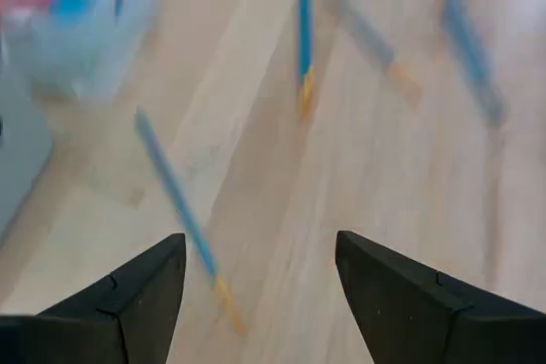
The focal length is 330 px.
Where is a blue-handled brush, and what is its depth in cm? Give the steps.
Location: (143, 125)
Opposite edges: (136, 113), (243, 334)
Apparent size = sqrt((243 - 136)**2 + (334 - 113)**2) = 246 px
Physical size ~ 17.1 cm
Depth = focal length * physical size / apparent size = 330 * 17.1 / 246 = 22.9 cm
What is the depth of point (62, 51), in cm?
18.8
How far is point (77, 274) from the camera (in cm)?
19.9
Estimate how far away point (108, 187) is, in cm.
22.3
